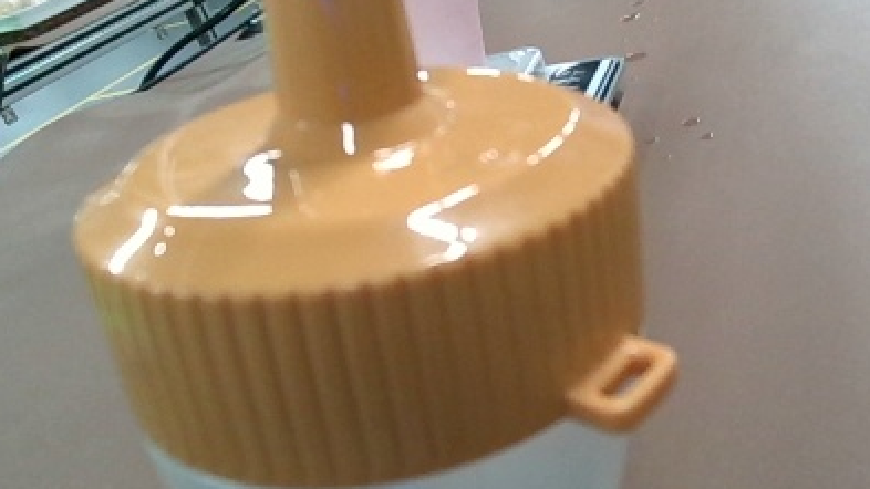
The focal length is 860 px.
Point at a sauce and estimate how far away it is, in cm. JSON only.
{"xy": [381, 428], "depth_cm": 6.7}
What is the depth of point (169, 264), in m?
0.065
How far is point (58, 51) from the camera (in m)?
1.622
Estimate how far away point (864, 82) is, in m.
0.492
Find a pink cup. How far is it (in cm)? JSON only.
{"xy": [435, 3], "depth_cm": 49.1}
